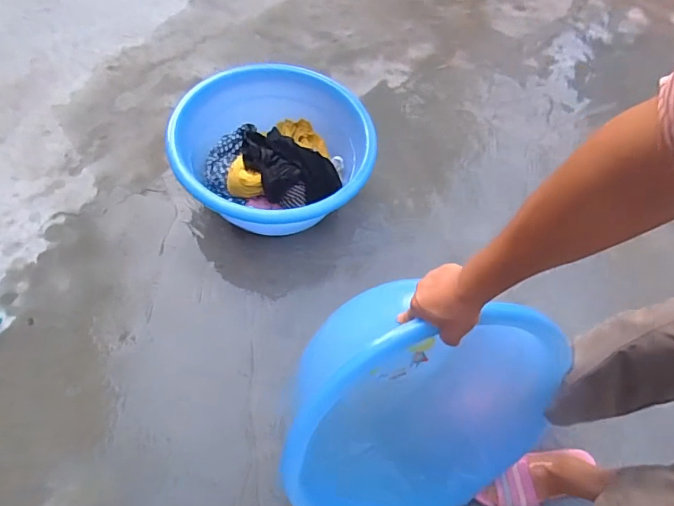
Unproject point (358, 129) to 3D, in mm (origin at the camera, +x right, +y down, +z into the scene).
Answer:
(53, -305, 1135)

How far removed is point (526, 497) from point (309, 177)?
30.33 inches

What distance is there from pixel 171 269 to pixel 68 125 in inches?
20.65

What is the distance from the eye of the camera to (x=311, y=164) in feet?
3.51

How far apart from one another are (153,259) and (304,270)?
1.130 ft

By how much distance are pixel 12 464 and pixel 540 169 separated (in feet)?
4.46

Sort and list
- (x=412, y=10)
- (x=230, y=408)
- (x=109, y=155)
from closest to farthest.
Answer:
1. (x=230, y=408)
2. (x=109, y=155)
3. (x=412, y=10)

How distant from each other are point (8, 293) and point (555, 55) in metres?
1.61

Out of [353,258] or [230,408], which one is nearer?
[230,408]

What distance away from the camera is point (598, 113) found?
4.373 ft

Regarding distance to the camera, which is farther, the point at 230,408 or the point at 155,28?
the point at 155,28

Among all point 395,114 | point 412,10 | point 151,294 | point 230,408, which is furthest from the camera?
point 412,10

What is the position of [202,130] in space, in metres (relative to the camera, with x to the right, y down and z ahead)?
(-0.325, -0.296, 1.104)

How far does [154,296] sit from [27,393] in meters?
0.29

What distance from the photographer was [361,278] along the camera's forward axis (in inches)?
42.03

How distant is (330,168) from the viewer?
1093mm

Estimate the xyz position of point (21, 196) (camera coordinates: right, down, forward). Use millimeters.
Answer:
(-749, -135, 1078)

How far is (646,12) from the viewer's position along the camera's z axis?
1.53 metres

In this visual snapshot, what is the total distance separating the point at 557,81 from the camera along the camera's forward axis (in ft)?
4.57

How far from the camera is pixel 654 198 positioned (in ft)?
1.01

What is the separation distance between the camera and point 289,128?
1.17m

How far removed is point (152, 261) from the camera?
3.403 ft

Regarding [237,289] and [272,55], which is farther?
[272,55]
